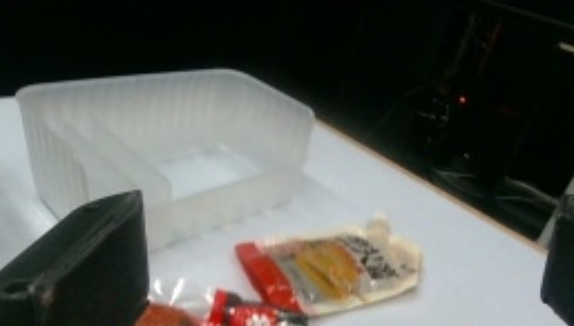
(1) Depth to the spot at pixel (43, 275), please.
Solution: around 6.2cm
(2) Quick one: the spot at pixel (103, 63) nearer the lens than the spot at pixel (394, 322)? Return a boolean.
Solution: false
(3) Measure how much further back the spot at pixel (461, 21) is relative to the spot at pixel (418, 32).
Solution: around 30.3cm
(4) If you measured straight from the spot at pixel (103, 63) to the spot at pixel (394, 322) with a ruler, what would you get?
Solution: around 98.9cm
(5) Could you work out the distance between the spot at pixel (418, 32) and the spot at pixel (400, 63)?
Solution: around 11.7cm
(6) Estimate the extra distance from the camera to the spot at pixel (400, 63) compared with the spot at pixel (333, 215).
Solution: around 117.9cm
